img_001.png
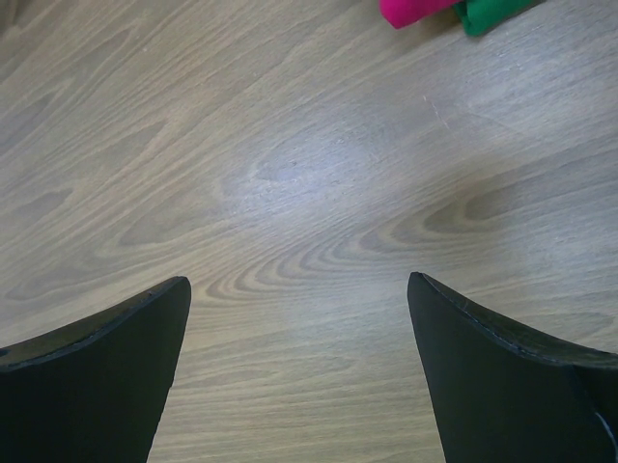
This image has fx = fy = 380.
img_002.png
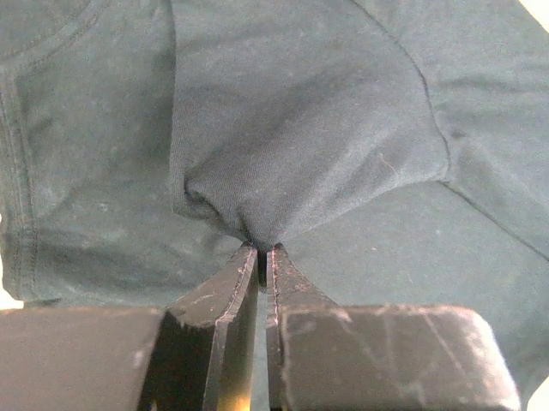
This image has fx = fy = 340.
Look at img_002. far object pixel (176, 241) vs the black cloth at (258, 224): pixel (176, 241)
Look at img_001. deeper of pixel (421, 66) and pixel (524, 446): pixel (421, 66)
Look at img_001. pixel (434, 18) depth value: 20 centimeters
